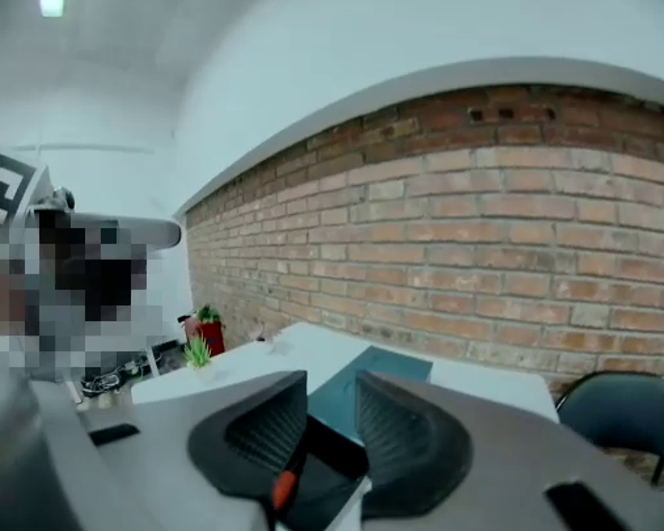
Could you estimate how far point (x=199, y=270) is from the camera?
150.0 centimeters
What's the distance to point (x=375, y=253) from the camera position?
55.9 centimeters
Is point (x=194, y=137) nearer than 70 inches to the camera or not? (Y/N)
Y
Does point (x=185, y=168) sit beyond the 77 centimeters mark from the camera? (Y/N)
Y
